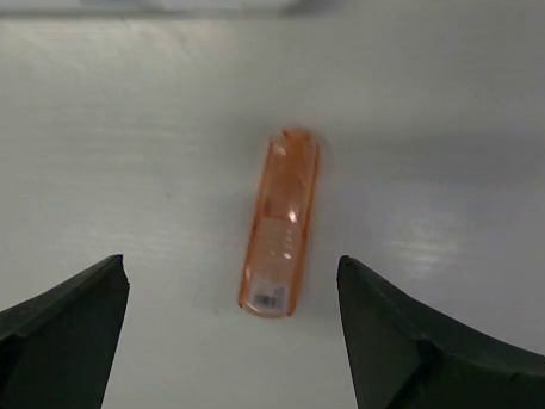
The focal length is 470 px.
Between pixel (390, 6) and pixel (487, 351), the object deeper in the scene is pixel (390, 6).
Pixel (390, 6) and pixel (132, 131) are 11.5 cm apart.
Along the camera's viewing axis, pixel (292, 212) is 19.6 cm out.
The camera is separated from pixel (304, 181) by 19.2 cm.
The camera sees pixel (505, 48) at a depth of 18.2 cm.
